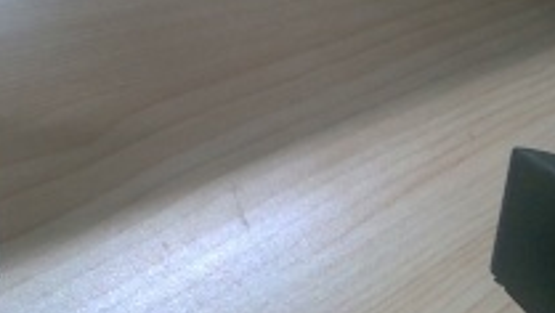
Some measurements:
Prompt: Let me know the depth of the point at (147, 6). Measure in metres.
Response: Somewhere near 0.217 metres.

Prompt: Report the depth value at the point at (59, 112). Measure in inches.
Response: Maybe 6.8 inches.

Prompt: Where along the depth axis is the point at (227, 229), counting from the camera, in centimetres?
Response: Close to 16.6 centimetres.

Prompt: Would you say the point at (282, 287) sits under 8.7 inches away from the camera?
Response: Yes.

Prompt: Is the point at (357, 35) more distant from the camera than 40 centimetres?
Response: No.

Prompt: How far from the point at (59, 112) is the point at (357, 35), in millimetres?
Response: Approximately 128 millimetres.

